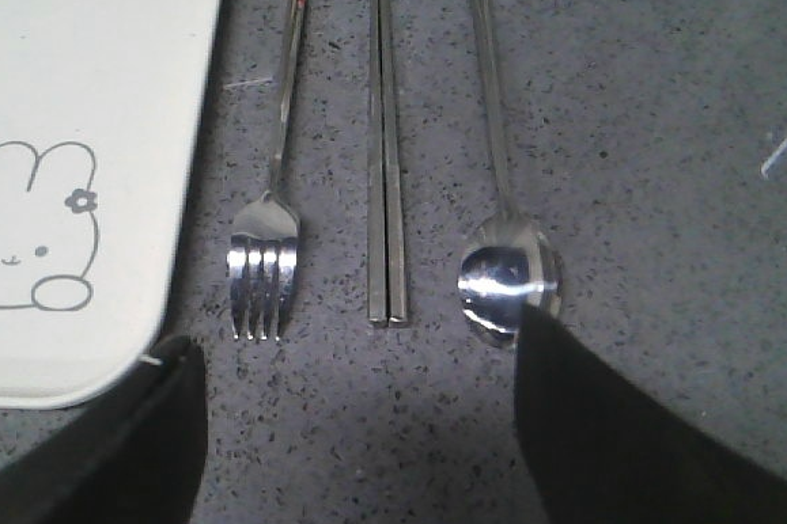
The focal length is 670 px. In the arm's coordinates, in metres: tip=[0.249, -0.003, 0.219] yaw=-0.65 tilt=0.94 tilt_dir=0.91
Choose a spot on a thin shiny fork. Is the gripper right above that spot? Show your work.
Thin shiny fork: at (261, 259)
Where the gripper would land: (369, 494)
Offset right in the picture ≈ -0.036 m
Offset up in the picture ≈ 0.077 m
Picture right, in the arm's axes = (cos(yaw), sin(yaw)) = (cos(-0.65), sin(-0.65)) = (0.796, -0.605)
Picture up, in the arm's axes = (-sin(yaw), cos(yaw)) = (0.605, 0.796)
Move = offset right * picture right + offset up * picture up = -0.036 * (0.796, -0.605) + 0.077 * (0.605, 0.796) = (0.018, 0.083) m
Target = tip + move = (0.249, -0.003) + (0.018, 0.083) = (0.267, 0.080) m
Length of the move = sqrt(0.018^2 + 0.083^2) = 0.085 m
Lined up (within 0.02 m)? 0.085 >= 0.02, so no
